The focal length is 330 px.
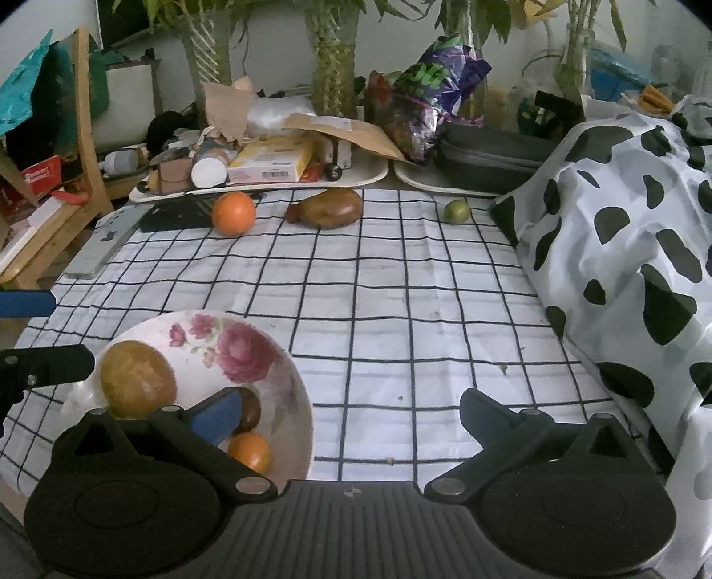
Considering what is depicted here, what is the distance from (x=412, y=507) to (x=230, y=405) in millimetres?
87

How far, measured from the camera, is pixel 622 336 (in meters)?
0.207

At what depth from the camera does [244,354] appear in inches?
9.27

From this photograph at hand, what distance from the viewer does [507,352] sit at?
0.815 feet

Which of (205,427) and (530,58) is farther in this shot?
(530,58)

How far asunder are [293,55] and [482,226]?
876 mm

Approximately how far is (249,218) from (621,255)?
398 mm

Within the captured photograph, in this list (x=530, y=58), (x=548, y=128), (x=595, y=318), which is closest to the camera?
(x=595, y=318)

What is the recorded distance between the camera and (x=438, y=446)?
20.0cm

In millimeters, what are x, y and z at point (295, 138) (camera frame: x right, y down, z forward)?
(-92, -273, 477)

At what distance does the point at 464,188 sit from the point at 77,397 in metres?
0.479

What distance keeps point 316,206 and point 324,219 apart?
1.7 centimetres

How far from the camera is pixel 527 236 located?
324 millimetres

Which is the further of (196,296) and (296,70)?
(296,70)

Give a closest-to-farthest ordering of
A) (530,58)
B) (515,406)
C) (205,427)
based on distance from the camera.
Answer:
1. (205,427)
2. (515,406)
3. (530,58)

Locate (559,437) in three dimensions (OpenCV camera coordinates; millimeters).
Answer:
(55, 34, 72)

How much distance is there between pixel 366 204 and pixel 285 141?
19.3 centimetres

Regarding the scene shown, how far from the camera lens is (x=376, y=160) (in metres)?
0.477

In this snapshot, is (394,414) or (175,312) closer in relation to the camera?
(394,414)

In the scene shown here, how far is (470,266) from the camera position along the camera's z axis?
0.320 m

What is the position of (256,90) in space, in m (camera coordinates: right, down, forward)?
(-0.316, -0.717, 0.886)

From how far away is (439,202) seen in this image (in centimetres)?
40.7

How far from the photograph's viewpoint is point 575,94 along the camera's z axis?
1.180 ft
